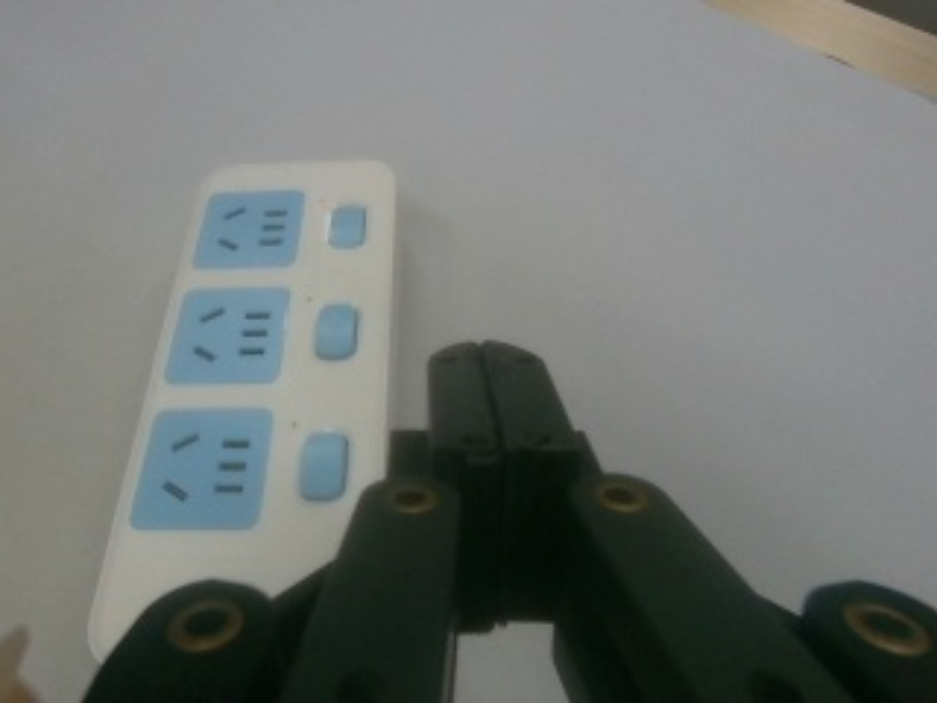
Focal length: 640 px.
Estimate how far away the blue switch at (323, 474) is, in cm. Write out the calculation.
Real size ≈ 1.8 cm
Edge pixels: (323, 432), (323, 499)
Apparent size = 499 - 432 = 67 px
Depth = focal length * real size / apparent size = 640 * 1.8 / 67 = 17.2 cm
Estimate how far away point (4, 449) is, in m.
0.205
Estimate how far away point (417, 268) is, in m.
0.246
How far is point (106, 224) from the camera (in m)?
0.252
